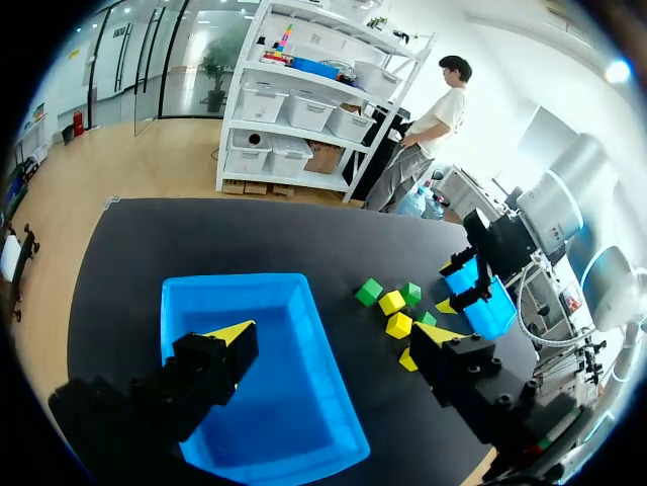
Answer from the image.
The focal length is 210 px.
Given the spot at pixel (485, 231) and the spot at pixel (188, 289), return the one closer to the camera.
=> the spot at pixel (188, 289)
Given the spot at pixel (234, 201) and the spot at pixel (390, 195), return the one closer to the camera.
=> the spot at pixel (234, 201)
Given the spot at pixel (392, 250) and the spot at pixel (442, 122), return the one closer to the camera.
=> the spot at pixel (392, 250)
